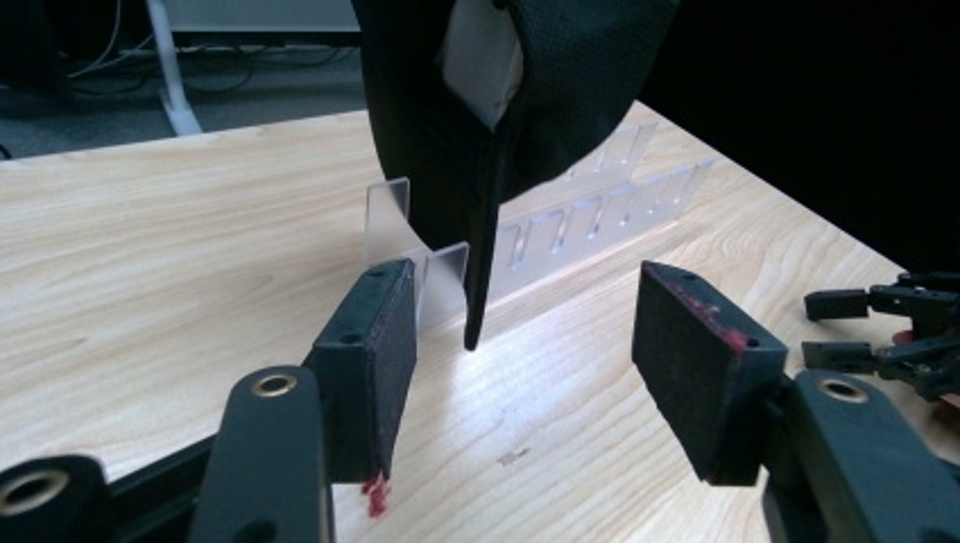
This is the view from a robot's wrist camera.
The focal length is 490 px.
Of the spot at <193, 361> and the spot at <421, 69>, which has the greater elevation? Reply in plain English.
The spot at <421, 69> is higher.
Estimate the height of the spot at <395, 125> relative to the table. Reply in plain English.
Its height is 9.9 cm.
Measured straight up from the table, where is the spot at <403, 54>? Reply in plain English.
It's 13.9 cm up.
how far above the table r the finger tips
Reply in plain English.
The tips are 16.3 cm up.
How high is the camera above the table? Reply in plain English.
It's 24.5 cm up.
